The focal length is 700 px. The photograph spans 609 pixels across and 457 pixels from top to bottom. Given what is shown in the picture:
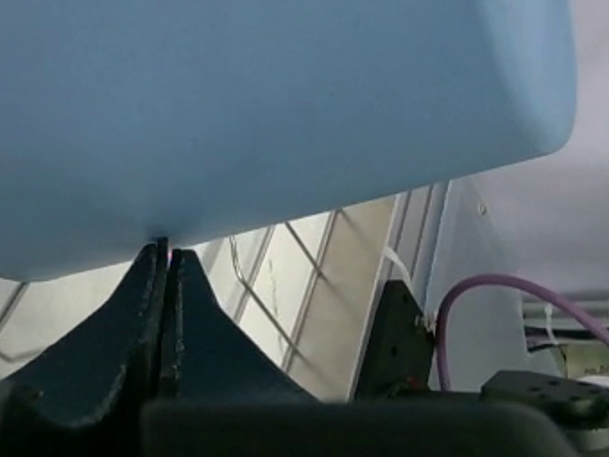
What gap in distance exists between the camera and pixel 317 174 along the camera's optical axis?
0.122 m

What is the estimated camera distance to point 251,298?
354 millimetres

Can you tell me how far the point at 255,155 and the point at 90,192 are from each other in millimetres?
33

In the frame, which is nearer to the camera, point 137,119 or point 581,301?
point 137,119

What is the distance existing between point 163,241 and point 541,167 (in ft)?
1.784

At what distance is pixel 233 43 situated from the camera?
0.109 meters

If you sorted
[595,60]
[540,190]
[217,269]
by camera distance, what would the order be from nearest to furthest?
1. [217,269]
2. [595,60]
3. [540,190]

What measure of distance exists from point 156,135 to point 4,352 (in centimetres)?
14.2

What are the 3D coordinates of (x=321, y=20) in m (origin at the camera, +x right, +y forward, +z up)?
(0.002, 0.105, 0.031)

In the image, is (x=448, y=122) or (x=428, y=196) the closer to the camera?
(x=448, y=122)

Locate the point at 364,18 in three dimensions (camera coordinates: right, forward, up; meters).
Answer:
(0.009, 0.104, 0.031)

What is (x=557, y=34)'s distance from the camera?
0.124 metres

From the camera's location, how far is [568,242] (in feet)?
2.274

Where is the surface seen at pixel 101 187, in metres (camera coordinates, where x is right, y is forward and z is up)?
(-0.037, 0.125, 0.008)

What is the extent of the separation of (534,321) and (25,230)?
2.240 feet

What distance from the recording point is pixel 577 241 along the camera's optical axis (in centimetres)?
68.8

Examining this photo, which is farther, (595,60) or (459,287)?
(595,60)

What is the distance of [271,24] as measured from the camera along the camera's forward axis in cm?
10.7

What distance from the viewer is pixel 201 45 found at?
0.110 metres

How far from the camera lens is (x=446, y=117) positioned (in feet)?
0.368

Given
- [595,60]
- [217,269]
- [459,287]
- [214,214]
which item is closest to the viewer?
[214,214]

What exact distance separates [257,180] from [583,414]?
27.9cm

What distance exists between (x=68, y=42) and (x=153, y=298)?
1.82 inches
